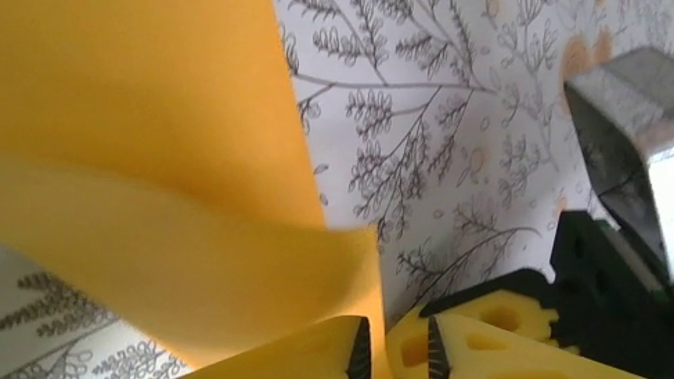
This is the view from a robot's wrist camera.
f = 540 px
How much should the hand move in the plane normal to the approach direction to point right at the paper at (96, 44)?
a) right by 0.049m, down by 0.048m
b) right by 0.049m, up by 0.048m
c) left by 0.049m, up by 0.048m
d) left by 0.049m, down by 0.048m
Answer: c
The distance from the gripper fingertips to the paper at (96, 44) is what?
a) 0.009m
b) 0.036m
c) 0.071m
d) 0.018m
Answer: c
